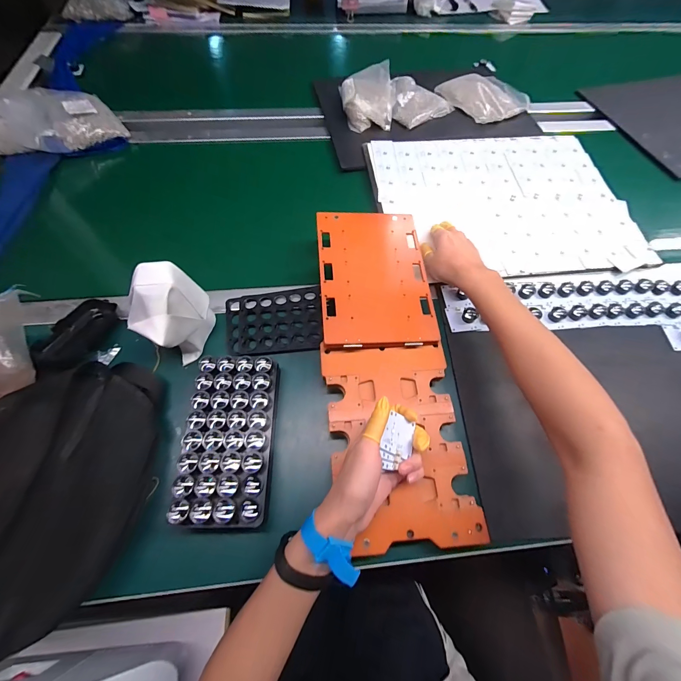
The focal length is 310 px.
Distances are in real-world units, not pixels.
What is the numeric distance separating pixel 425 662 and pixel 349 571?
0.981 feet

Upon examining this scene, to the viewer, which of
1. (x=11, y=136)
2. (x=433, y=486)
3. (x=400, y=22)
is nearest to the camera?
(x=433, y=486)

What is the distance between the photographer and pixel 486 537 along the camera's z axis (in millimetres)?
334

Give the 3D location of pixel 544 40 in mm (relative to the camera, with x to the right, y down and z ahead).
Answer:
(659, -967, 1001)

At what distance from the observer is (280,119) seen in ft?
2.362

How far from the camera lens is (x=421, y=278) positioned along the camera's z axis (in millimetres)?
463

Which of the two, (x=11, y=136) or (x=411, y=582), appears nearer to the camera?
(x=411, y=582)

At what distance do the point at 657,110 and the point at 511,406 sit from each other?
36.29 inches

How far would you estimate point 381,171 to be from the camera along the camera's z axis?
62.6 centimetres

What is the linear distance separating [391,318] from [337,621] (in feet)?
1.486

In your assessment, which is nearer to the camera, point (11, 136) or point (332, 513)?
point (332, 513)

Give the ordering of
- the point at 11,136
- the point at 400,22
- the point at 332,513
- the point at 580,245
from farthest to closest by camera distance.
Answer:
1. the point at 400,22
2. the point at 11,136
3. the point at 580,245
4. the point at 332,513

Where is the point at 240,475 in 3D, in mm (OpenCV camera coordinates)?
(-111, 149, 343)

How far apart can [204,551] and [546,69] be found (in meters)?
1.594

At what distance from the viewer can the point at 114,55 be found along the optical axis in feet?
2.754

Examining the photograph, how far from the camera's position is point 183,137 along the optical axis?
2.270 ft

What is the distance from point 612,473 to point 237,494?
1.156ft

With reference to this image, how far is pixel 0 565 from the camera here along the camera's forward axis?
32.0 cm

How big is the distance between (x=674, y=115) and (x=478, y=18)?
66.8 centimetres

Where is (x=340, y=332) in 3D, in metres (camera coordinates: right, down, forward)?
(0.000, -0.011, 0.416)

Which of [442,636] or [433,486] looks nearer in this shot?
[433,486]

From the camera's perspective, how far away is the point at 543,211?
59.7 centimetres

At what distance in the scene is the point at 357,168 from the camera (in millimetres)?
637
